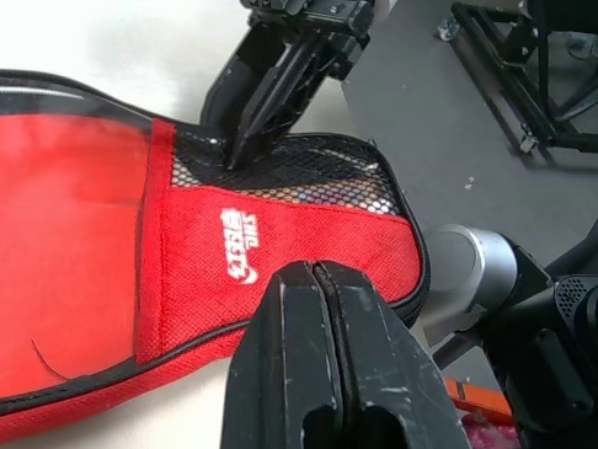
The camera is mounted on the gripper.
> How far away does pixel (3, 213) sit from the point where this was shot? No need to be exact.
20 cm.
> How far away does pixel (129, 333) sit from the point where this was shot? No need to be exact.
18 cm.
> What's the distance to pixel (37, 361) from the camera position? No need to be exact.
17 cm.
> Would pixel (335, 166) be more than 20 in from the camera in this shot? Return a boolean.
False
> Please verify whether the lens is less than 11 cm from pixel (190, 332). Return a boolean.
False
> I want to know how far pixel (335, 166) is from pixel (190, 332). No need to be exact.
13 cm.
